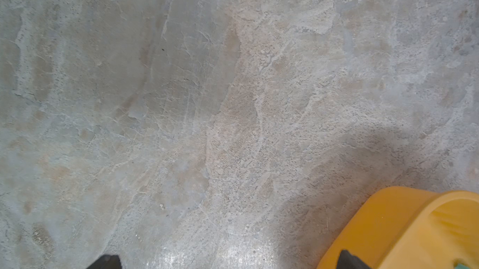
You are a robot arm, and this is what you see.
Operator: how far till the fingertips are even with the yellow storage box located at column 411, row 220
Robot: The yellow storage box located at column 411, row 220: 5.6 centimetres.
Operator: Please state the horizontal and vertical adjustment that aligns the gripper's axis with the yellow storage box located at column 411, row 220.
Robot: It's 12.5 centimetres to the right and 3.9 centimetres down in the gripper's frame.
